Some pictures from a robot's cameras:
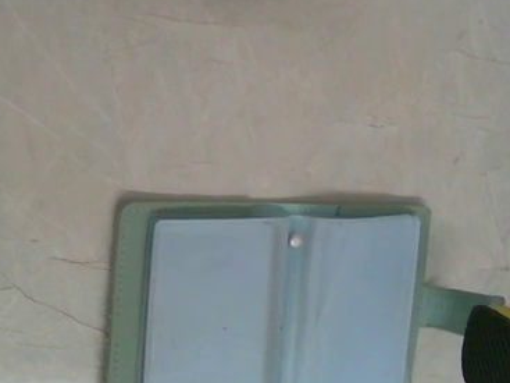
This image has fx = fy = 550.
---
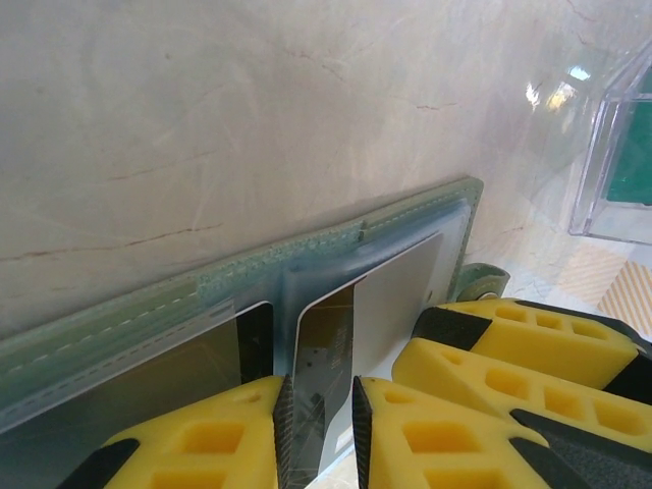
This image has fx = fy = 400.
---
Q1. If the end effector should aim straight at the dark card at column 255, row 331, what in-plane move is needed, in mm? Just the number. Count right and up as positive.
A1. -15, +19

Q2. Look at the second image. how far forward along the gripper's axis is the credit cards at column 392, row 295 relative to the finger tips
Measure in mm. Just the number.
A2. 32

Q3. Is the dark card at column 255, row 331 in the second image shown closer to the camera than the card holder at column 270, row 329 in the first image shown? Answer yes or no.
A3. yes

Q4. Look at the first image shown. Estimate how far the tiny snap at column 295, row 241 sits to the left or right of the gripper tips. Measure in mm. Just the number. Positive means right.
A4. +44

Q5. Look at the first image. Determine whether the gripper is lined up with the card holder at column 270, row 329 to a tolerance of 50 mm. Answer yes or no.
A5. no

